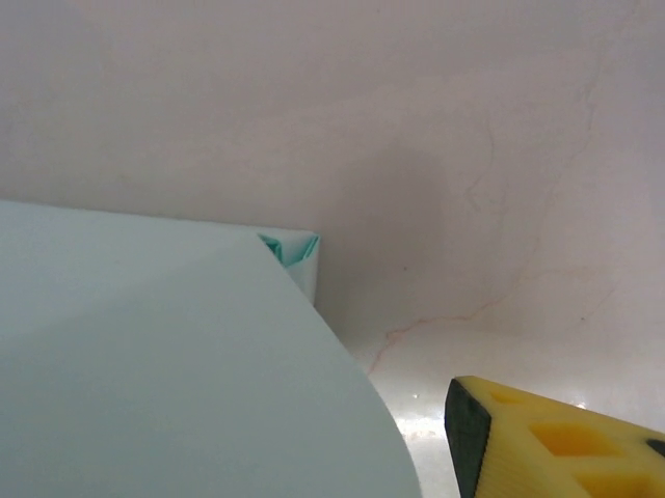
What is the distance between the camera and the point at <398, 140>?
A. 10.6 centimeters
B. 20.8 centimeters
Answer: A. 10.6 centimeters
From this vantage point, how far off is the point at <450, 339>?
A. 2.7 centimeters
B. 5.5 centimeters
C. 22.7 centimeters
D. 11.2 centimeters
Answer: D. 11.2 centimeters
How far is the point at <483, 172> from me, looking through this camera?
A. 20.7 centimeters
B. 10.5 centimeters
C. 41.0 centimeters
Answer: B. 10.5 centimeters
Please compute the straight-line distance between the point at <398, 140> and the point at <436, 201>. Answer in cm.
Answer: 1.9 centimeters
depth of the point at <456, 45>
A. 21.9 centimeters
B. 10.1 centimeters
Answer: B. 10.1 centimeters
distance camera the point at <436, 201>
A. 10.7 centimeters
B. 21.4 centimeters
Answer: A. 10.7 centimeters
